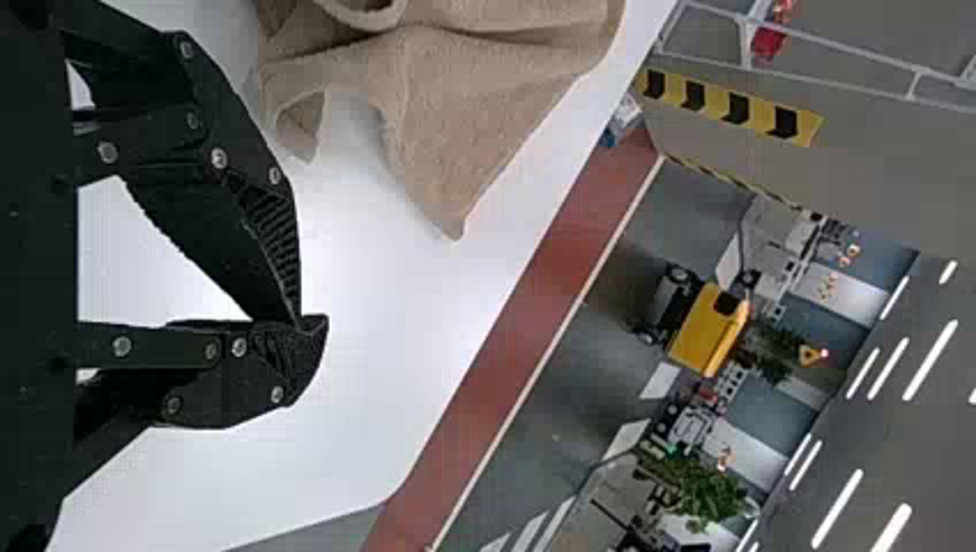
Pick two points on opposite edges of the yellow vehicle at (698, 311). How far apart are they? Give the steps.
Real span: about 72.7 cm
Edge pixels: (672, 359), (713, 284)
Span in the image = sqrt((713 - 672)^2 + (359 - 284)^2) = 85 px
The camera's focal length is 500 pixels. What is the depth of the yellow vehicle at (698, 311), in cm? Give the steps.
Depth = focal length * real span / span in the image = 500 * 72.7 / 85 = 427.6 cm
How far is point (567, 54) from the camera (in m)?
0.429
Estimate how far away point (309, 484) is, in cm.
45.7
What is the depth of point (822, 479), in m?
8.361
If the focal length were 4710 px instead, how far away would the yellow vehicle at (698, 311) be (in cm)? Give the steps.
Depth = focal length * real span / span in the image = 4710 * 72.7 / 85 = 4028.4 cm
